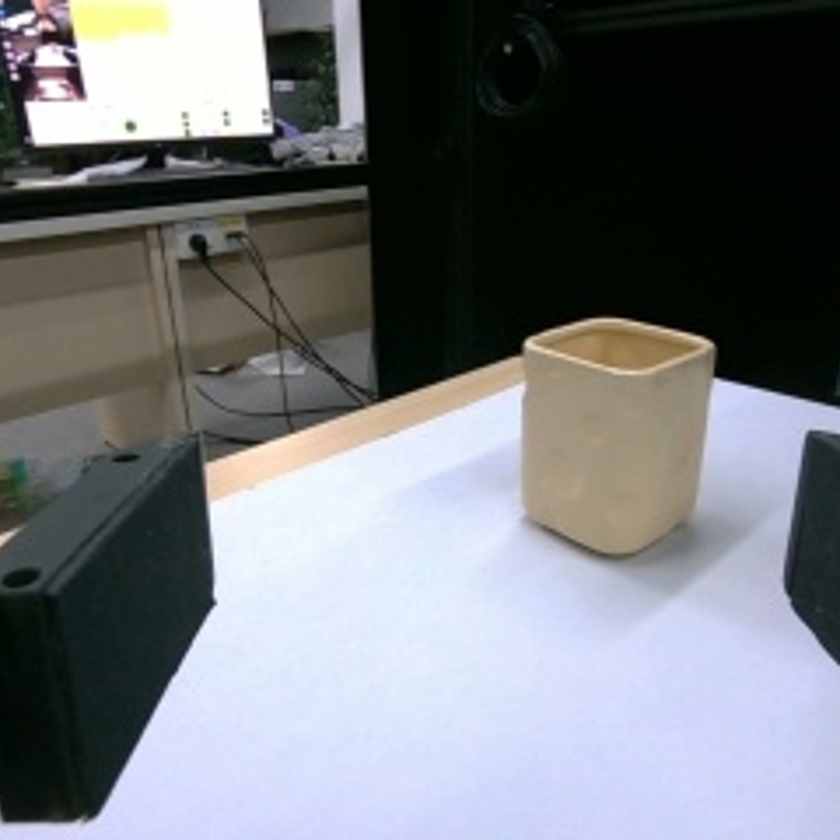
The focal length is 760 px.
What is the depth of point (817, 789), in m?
0.274
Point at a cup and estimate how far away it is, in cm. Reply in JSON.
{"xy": [617, 376], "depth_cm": 37.0}
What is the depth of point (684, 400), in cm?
39.1
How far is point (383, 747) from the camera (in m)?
0.296
